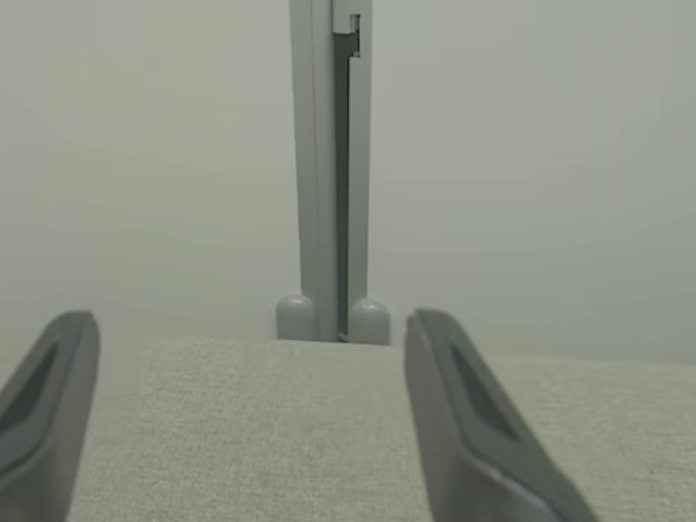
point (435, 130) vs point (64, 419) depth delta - 23 inches
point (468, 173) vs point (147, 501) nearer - Point (147, 501)
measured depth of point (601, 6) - 24 inches
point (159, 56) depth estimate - 26 inches
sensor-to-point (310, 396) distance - 14 inches
